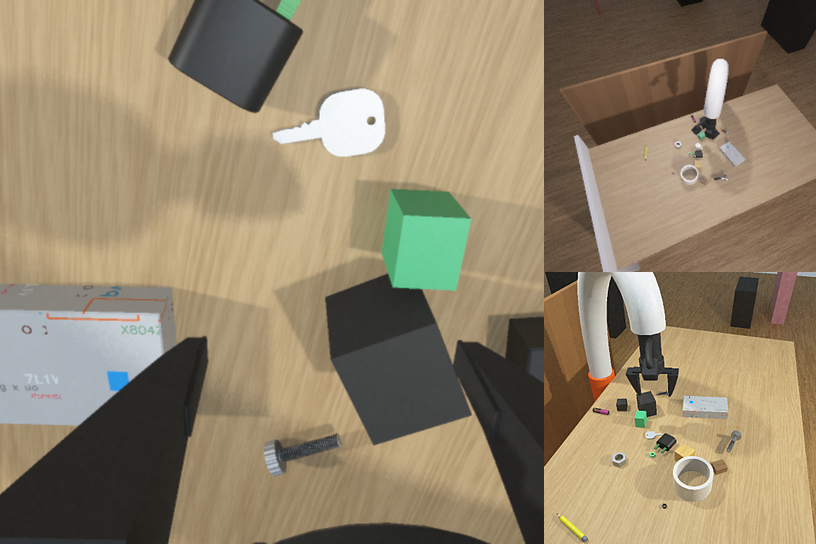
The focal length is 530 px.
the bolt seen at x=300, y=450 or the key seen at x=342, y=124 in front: key
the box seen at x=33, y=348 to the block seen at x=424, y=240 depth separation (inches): 1.7
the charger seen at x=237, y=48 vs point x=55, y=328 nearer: charger seen at x=237, y=48
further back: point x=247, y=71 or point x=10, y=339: point x=10, y=339
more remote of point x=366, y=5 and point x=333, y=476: point x=333, y=476
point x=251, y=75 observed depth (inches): 8.0
